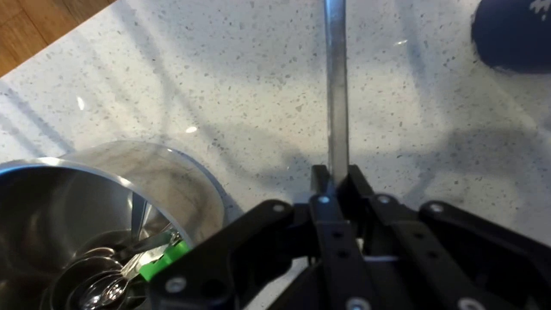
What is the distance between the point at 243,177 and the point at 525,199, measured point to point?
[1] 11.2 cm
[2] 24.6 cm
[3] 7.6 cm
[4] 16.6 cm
[2]
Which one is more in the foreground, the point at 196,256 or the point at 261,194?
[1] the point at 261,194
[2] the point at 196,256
[2]
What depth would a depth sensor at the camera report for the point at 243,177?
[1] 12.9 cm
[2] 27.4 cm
[2]
